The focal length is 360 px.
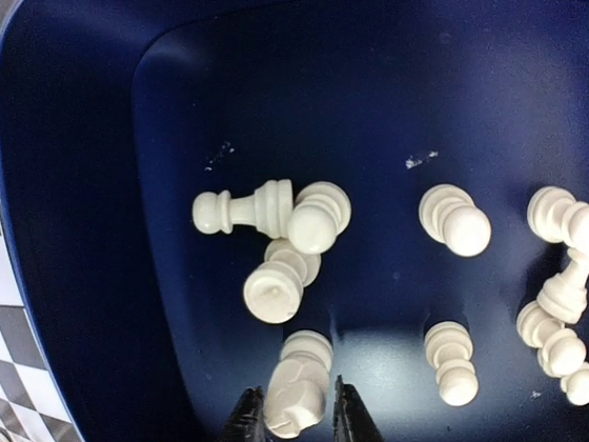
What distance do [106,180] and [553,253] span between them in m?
0.139

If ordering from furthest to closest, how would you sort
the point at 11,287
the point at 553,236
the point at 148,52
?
the point at 11,287 → the point at 148,52 → the point at 553,236

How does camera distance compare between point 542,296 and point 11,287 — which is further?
point 11,287

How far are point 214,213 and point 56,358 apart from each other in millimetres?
56

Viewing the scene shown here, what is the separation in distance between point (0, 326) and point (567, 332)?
0.231 meters

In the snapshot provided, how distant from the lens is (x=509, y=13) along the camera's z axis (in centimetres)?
8.1

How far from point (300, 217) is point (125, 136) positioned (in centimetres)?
6.7

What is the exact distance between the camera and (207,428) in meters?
0.134

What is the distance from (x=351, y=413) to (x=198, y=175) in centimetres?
8.1

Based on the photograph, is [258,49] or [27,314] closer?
[27,314]

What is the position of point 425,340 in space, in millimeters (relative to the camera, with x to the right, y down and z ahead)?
(42, 38, 107)

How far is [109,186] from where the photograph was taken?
3.87 inches

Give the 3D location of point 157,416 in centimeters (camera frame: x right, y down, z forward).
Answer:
(-4.8, 6.8, 10.7)

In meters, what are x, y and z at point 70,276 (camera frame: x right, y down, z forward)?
(-0.057, 0.014, 0.079)

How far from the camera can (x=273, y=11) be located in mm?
95

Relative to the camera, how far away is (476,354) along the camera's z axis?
0.105 m

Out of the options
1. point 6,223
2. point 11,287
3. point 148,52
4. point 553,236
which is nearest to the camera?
point 6,223

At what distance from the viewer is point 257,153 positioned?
105mm

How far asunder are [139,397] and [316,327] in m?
0.063

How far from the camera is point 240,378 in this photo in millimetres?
125

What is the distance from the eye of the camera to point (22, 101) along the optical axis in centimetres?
6.3

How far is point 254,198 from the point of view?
96 millimetres

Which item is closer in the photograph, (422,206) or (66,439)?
(422,206)
